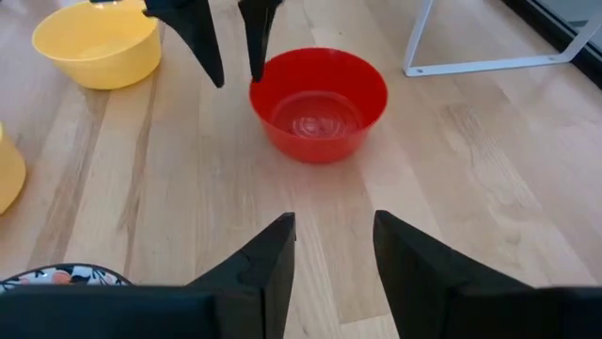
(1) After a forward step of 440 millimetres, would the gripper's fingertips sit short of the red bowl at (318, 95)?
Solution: No
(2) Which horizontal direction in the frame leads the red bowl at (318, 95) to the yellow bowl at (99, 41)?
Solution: Left
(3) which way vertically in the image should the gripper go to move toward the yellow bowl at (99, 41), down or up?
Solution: Up
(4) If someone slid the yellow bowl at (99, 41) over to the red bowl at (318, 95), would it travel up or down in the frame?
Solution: Down
